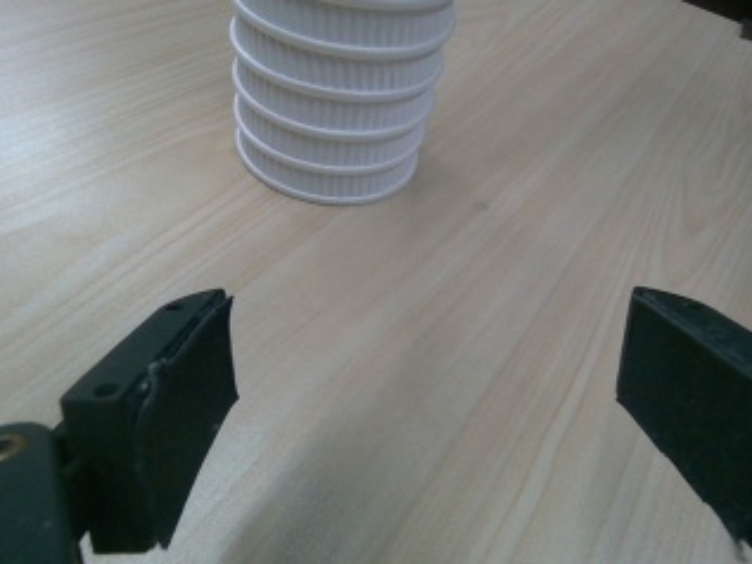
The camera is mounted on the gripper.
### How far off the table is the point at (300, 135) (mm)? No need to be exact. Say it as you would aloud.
Twenty-nine millimetres

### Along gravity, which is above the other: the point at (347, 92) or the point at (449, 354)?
The point at (347, 92)

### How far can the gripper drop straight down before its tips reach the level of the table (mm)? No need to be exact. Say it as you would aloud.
Forty-eight millimetres

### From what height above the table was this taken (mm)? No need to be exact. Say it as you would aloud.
One hundred thirty-seven millimetres

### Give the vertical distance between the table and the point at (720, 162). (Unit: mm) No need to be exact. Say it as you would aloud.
Zero millimetres

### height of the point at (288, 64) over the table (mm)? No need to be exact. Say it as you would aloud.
Fifty-three millimetres

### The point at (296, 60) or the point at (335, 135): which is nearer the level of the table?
The point at (335, 135)

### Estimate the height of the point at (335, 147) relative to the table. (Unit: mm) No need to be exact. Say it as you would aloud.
Twenty-seven millimetres

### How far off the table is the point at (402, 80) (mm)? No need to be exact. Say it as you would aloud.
Fifty-two millimetres

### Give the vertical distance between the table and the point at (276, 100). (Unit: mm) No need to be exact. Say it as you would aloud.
Thirty-nine millimetres

